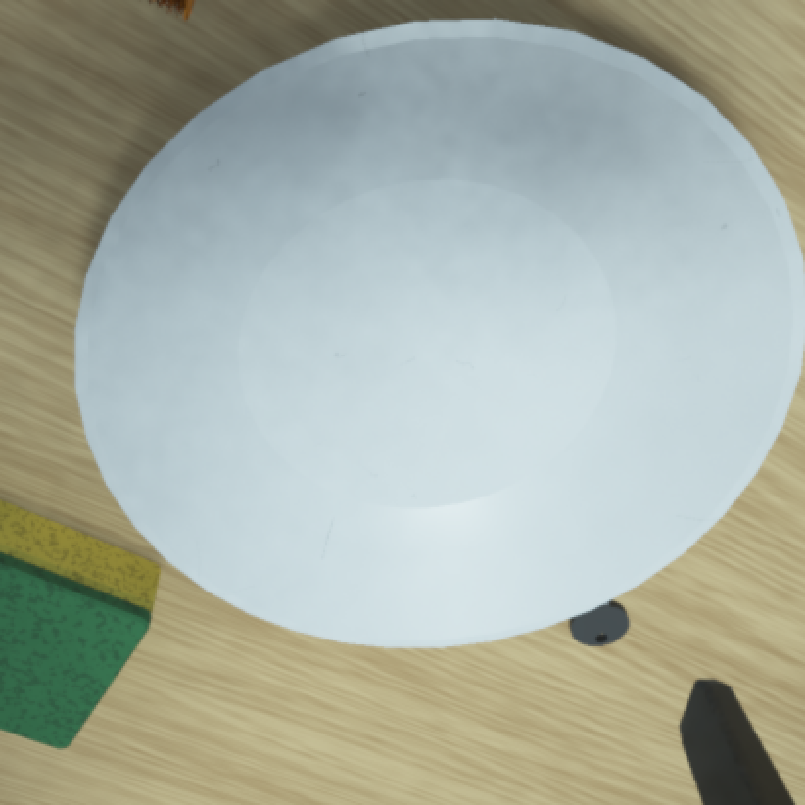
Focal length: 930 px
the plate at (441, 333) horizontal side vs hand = right
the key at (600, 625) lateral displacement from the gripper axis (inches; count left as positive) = -3
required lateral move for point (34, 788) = left
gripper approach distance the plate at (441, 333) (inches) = 5
